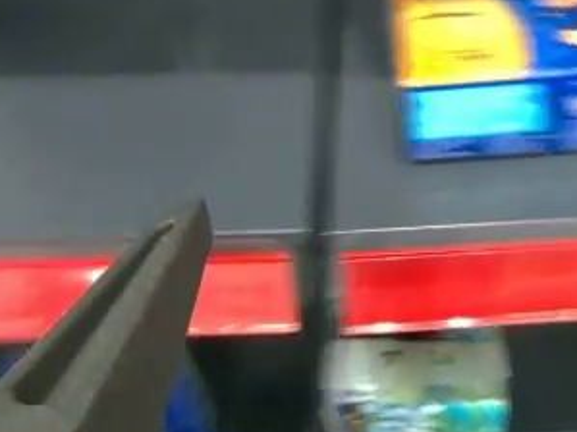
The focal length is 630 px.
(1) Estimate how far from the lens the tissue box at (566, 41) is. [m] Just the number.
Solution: 0.283
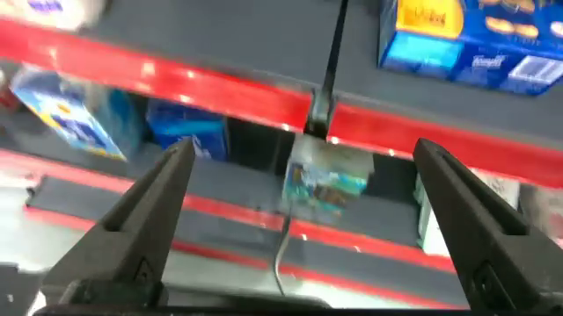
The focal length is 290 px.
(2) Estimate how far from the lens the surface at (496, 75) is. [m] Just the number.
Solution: 0.269
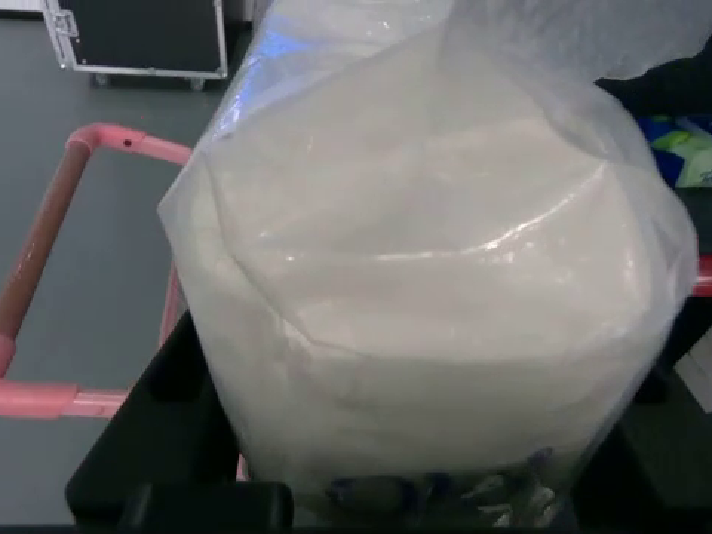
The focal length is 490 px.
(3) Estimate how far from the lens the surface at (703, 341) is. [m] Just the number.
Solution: 0.817
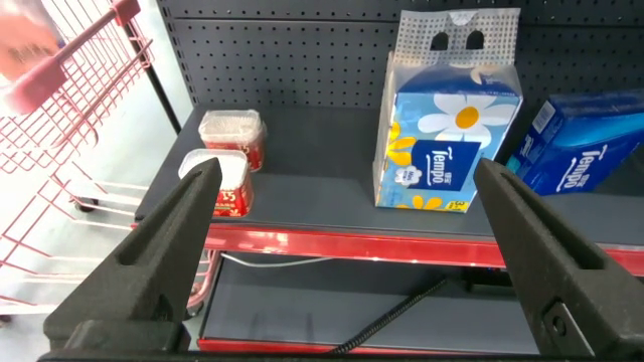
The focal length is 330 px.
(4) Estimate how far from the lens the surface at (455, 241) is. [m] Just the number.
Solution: 0.465
